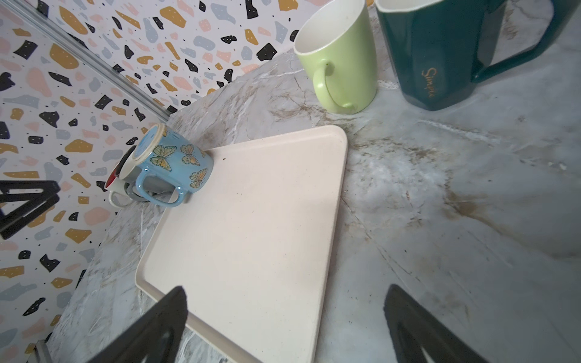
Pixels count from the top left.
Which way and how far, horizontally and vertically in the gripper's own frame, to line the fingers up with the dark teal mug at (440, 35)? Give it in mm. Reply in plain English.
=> To line the gripper up with the dark teal mug at (440, 35) in its own frame, it should move 109 mm to the right and 109 mm up.
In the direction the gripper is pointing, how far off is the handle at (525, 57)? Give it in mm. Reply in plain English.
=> Along where the gripper points, the separation between its tips and the handle at (525, 57) is 102 mm.
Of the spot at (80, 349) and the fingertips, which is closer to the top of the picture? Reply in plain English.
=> The fingertips are nearer the top of the picture than the spot at (80, 349).
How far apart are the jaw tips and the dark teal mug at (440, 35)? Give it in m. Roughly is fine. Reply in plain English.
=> Distance from the claw tips to the dark teal mug at (440, 35) is estimated at 0.19 m.
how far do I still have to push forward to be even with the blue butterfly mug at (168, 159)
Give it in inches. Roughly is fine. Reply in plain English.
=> For the fingertips to be even with the blue butterfly mug at (168, 159), the arm must advance 11 in.
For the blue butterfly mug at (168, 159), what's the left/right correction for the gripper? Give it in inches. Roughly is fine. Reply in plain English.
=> The off-center distance of the blue butterfly mug at (168, 159) from the gripper centerline is 8 in to the left.
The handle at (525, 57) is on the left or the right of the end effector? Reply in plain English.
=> In this image, the handle at (525, 57) sits on the gripper's right.
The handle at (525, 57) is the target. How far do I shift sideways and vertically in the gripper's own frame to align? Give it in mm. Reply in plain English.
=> Aligning the claw with the handle at (525, 57) in the gripper's own frame takes 166 mm to the right and 96 mm up.
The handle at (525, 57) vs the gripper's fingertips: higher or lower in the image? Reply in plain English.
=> The handle at (525, 57) is higher in the image.
